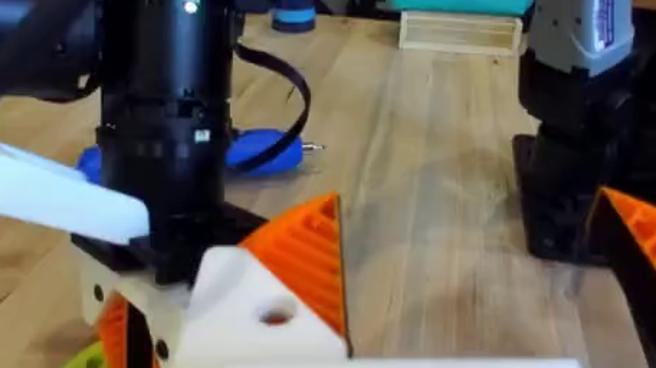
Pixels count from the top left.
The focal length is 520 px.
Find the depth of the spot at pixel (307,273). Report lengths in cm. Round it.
about 17 centimetres
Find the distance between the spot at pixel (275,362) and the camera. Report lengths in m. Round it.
about 0.11 metres
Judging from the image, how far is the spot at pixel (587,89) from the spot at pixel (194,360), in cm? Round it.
about 37 centimetres
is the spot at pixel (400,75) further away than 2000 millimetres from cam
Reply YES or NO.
NO
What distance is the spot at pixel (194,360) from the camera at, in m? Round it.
about 0.12 metres
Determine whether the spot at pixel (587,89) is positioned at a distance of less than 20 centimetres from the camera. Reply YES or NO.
NO
